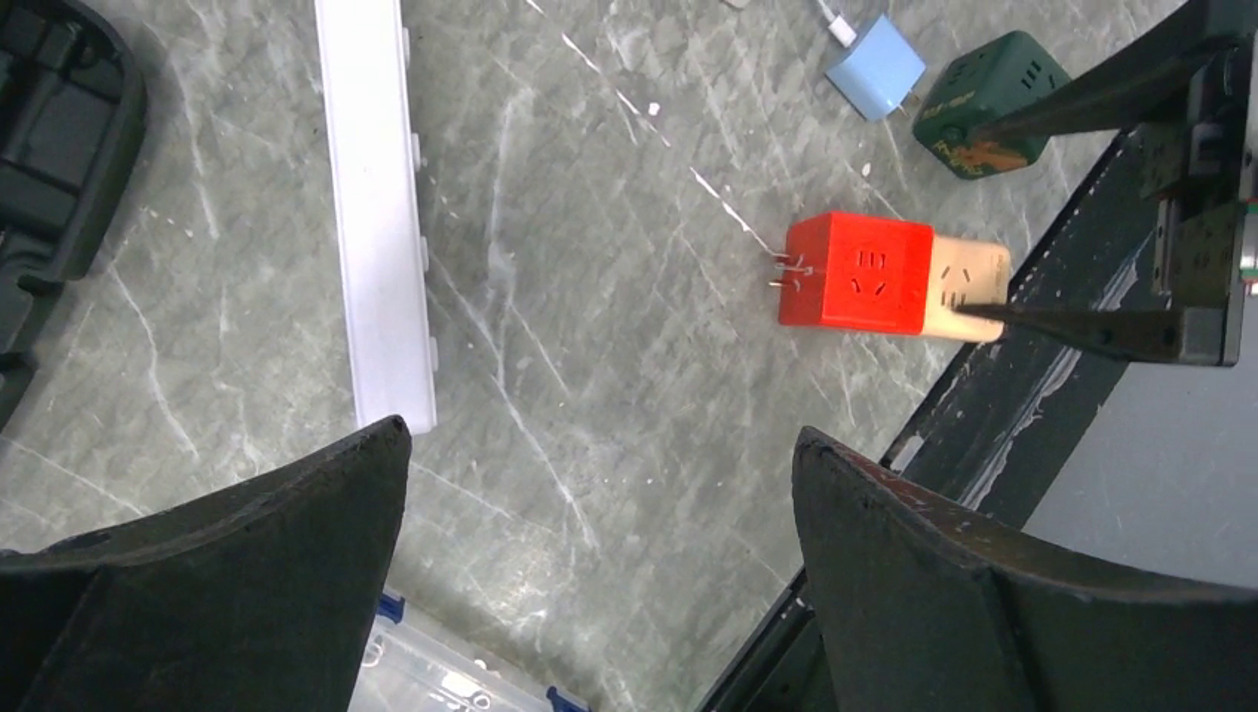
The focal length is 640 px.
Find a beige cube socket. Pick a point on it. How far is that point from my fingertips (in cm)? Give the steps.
Where the fingertips would meet: at (600, 435), depth ≈ 14.9 cm
Beige cube socket: at (967, 260), depth ≈ 35.1 cm
Ahead = object depth - fingertip depth = 35.1 - 14.9 = 20.2 cm
Right of the fingertips ≈ 19.4 cm
Down from the fingertips ≈ -7.2 cm
Distance = √(ahead² + right² + down²) = √(20.2² + 19.4² + (-7.2)²) = 28.9 cm
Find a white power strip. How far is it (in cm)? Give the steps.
Position in the image: (364, 43)
Edges: (337, 220), (417, 212)
Size in the image = √((417 - 337)² + (220 - 212)²) = 80 px
Actual size ≈ 2.9 cm
Depth = focal length × actual size / size in the image = 640 × 2.9 / 80 = 23.2 cm
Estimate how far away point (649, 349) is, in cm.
36.4
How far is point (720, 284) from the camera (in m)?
0.374
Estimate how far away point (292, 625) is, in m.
0.097
